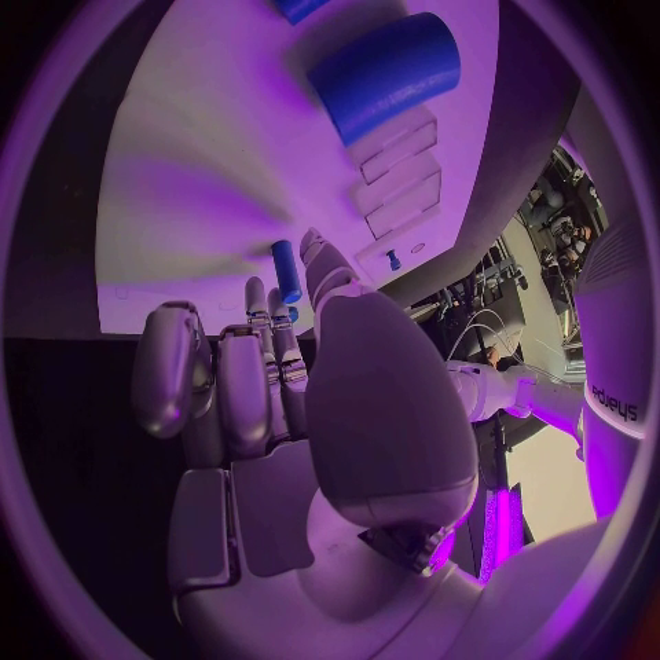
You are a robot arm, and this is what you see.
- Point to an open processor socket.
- No open processor socket visible
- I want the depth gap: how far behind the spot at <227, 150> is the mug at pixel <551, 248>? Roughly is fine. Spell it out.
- Not in frame
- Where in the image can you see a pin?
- <285, 270>
